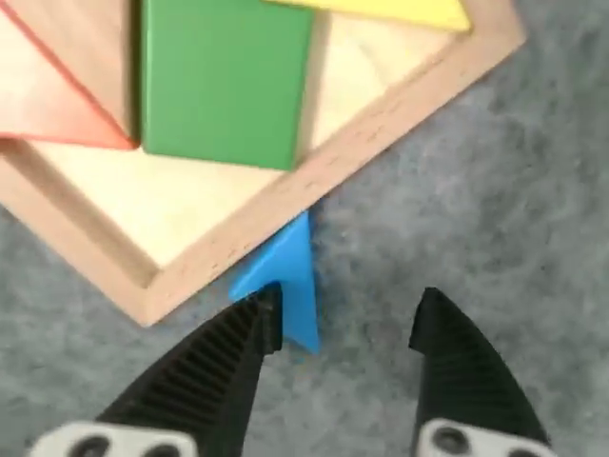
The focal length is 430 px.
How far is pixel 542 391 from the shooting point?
157mm

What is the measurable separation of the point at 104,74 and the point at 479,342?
10.2cm

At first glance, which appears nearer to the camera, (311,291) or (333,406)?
(311,291)

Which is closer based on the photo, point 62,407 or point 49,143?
point 49,143

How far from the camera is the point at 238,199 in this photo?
113mm

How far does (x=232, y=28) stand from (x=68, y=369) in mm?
111

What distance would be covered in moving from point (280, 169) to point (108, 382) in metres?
0.089

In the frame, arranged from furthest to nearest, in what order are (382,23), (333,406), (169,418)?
(333,406) → (382,23) → (169,418)

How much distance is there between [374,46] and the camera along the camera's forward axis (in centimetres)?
10.4

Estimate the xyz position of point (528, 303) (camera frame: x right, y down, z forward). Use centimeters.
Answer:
(7.4, 2.5, 14.0)

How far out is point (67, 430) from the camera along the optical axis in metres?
0.070

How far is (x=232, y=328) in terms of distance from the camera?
104 millimetres

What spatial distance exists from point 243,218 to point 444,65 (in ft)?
0.204

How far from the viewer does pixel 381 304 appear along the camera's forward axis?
0.450 feet

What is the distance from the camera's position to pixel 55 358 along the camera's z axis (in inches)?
5.17

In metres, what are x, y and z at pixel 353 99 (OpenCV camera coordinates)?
(0.013, -0.031, 0.108)

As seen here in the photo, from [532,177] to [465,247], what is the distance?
0.027m

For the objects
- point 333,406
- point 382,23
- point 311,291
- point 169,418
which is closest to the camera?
point 169,418

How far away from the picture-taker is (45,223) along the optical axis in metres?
0.108

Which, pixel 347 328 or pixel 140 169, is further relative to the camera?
pixel 347 328

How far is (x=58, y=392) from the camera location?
0.136 metres

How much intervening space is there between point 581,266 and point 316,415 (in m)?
0.099

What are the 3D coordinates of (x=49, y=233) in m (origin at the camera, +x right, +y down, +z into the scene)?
(-0.063, 0.002, 0.109)
